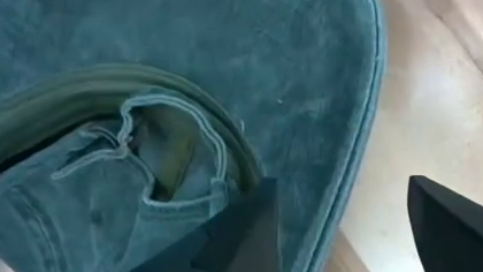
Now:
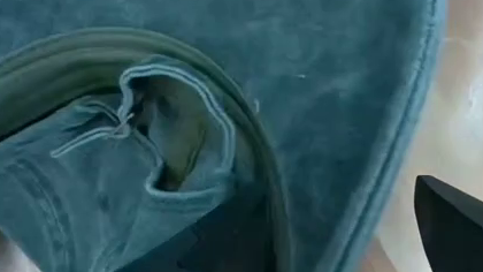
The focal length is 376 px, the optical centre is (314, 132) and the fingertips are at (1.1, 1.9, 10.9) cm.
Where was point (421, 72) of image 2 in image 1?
[371, 96]
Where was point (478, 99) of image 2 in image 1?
[412, 114]
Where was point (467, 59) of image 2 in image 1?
[402, 84]
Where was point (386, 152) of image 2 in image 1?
[349, 156]
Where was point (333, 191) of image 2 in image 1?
[310, 189]
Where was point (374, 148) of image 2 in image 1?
[339, 154]
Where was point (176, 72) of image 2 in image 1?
[174, 100]
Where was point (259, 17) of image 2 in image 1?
[241, 54]
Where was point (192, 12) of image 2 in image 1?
[183, 50]
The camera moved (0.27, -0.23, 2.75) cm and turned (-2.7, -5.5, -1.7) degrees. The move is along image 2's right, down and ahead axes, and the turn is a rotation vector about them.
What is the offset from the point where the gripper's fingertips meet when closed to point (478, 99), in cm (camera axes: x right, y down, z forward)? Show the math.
In image 1: (412, 114)
Lens distortion: small
With the camera's turn undone = (412, 114) rotated by (2.7, 5.5, 1.7) degrees = (453, 99)
Parallax in x = 453 − 478 = -25 px
Pixels from centre = 453 − 314 = 139 px
Depth = (focal length × move right − pixels from centre × move ahead) / parallax = (376 × 0.27 − 139 × 2.75) / (-25) = (101.52 − 382.25) / (-25) = -280.73 / (-25) = 11.2 cm
Right of the camera = (x − centre x) × depth / focal length = (478 − 314) × 11.2 / 376 = 4.9 cm
Down from the camera = (y − centre y) × depth / focal length = (99 − 132) × 11.2 / 376 = -1.0 cm
From the fingertips = (right, down, depth) − fingertips = (4.9, -1.0, 11.2) − (1.1, 1.9, 10.9) = (3.8, -2.9, 0.3) cm
Would the fingertips close on that exact spot? no
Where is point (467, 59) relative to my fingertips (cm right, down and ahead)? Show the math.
In image 1: (402, 84)
Lens distortion: small
With the camera's turn undone = (402, 84) rotated by (2.7, 5.5, 1.7) degrees = (444, 68)
Parallax in x = 444 − 467 = -23 px
Pixels from centre = 444 − 314 = 130 px
Depth = (focal length × move right − pixels from centre × move ahead) / parallax = (376 × 0.27 − 130 × 2.75) / (-23) = (101.52 − 357.5) / (-23) = -255.98 / (-23) = 11.1 cm
Right of the camera = (x − centre x) × depth / focal length = (467 − 314) × 11.1 / 376 = 4.5 cm
Down from the camera = (y − centre y) × depth / focal length = (59 − 132) × 11.1 / 376 = -2.2 cm
From the fingertips = (right, down, depth) − fingertips = (4.5, -2.2, 11.1) − (1.1, 1.9, 10.9) = (3.4, -4.1, 0.2) cm
Would the fingertips close on that exact spot? no
